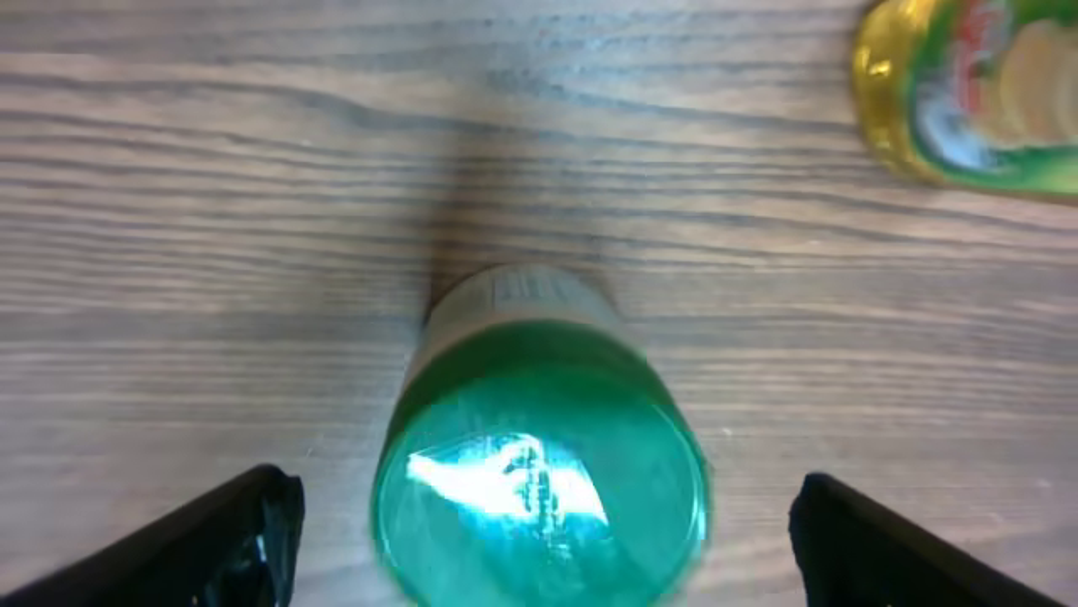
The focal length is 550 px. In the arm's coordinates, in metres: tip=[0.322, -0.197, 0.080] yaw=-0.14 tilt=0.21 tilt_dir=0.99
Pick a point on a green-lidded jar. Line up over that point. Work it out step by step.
Green-lidded jar: pixel (541, 491)
Spot straight below the gripper: (532, 480)
Gap right in the image ≈ 0.001 m
Gap up in the image ≈ -0.003 m
Image right, in the arm's axes = (cos(yaw), sin(yaw)) = (cos(-0.14), sin(-0.14)) = (0.990, -0.140)
Image up, in the arm's axes = (-sin(yaw), cos(yaw)) = (0.140, 0.990)
Move = gap right × image right + gap up × image up = 0.001 × (0.990, -0.140) + (-0.003) × (0.140, 0.990) = (0.001, -0.003) m
Target = tip + move = (0.322, -0.197) + (0.001, -0.003) = (0.323, -0.200) m
Distance to move = √(0.001² + (-0.003)²) = 0.003 m
Already lined up (within 0.02 m)? 0.003 < 0.02, so yes
